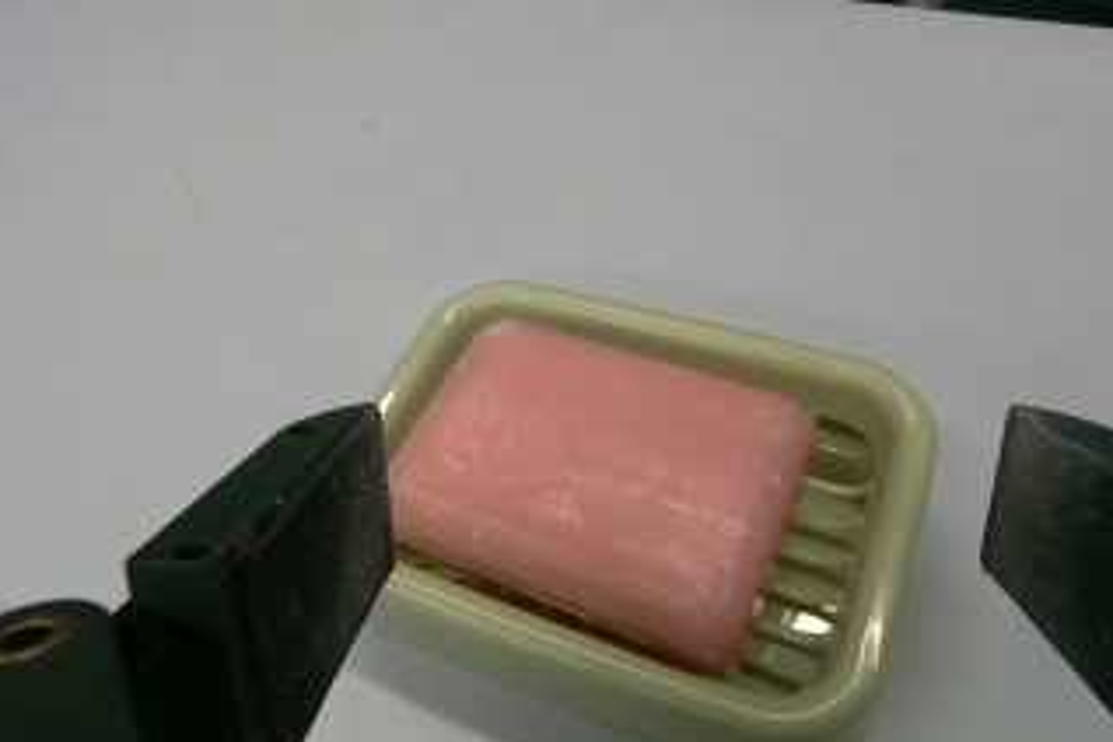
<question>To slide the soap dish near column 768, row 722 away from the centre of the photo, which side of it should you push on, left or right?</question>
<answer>Left.</answer>
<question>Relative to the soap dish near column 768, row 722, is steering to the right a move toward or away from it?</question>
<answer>Toward.</answer>
